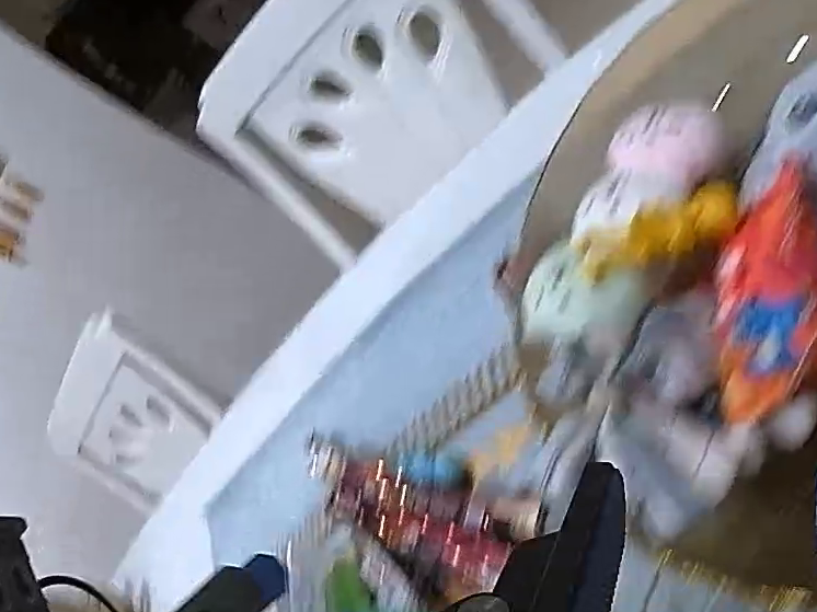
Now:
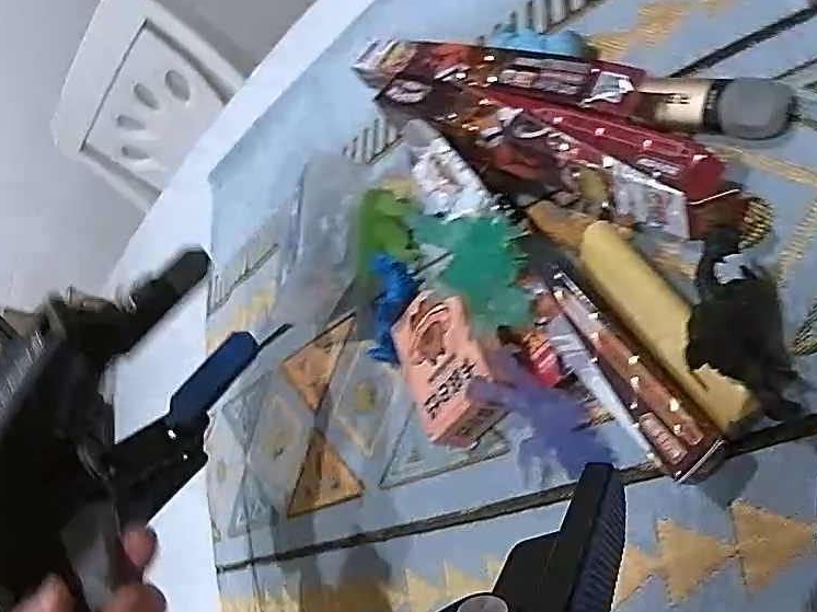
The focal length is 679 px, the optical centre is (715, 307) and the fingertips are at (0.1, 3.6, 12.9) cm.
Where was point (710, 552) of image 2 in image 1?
out of view
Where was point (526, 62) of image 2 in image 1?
[420, 493]
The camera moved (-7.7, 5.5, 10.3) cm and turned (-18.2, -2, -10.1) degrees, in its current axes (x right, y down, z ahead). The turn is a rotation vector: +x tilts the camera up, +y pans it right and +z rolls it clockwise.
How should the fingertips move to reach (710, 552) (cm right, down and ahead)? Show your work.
In image 1: out of view, so can't triangulate
Depth: about 19.4 cm
Right of the camera: about -0.2 cm
Down from the camera: about 7.3 cm
Offset = (right, down, depth) - fingertips = (-0.2, 7.3, 19.4) - (0.1, 3.6, 12.9) = (-0.3, 3.7, 6.5) cm
Between the fingers? no
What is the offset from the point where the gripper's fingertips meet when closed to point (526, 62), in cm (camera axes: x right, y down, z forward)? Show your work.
In image 1: (420, 493)
Lens distortion: too large to triangulate
Depth: about 23.8 cm
Right of the camera: about -7.2 cm
Down from the camera: about -9.3 cm
Offset = (right, down, depth) - fingertips = (-7.2, -9.3, 23.8) - (0.1, 3.6, 12.9) = (-7.3, -12.9, 10.9) cm
Between the fingers? no
